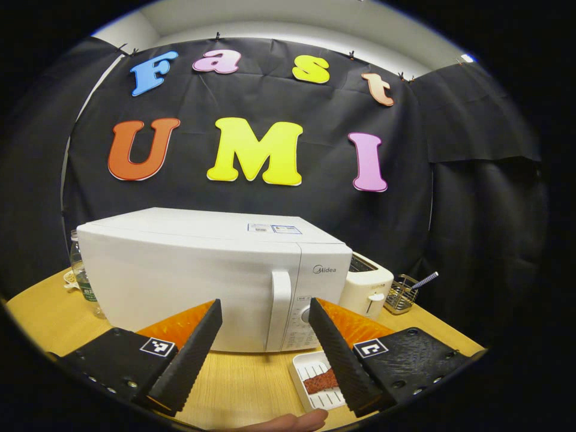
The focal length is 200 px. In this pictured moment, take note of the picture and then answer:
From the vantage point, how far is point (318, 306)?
133 mm

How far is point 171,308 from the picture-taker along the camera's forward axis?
202 mm

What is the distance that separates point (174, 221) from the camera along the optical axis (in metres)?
0.293

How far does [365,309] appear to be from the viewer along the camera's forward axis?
331mm

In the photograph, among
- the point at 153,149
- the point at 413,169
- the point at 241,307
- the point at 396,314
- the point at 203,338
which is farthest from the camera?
the point at 413,169

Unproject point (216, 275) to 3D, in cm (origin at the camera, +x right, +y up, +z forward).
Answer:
(-8.5, -8.2, 20.9)

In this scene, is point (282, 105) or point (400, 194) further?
point (400, 194)

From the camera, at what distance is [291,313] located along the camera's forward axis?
0.800ft

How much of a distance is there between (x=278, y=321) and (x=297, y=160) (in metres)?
0.632

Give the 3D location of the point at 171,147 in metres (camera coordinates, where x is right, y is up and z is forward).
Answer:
(-0.437, 0.305, 0.593)

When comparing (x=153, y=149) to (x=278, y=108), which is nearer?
(x=153, y=149)

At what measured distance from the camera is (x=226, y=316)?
0.729 ft

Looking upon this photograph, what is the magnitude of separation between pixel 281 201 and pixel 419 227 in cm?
72.3

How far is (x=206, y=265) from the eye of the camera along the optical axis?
205mm

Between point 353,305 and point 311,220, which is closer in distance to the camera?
point 353,305

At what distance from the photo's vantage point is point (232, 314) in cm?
22.4

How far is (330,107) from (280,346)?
969 mm

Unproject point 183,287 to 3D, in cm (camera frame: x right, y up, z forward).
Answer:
(-13.2, -10.4, 20.2)

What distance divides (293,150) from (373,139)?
15.46 inches

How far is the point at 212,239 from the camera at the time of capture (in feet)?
0.709

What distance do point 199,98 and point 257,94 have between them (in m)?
0.254

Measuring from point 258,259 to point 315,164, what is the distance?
0.592 meters

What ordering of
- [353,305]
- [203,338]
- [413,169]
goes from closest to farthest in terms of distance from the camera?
[203,338], [353,305], [413,169]
